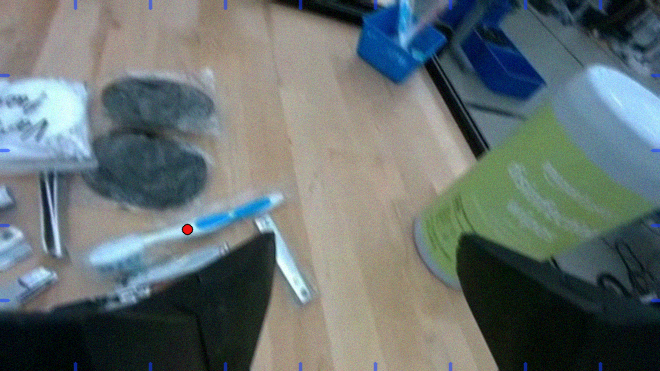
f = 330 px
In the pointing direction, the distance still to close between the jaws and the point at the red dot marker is 13.5 centimeters.
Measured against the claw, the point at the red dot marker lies left.
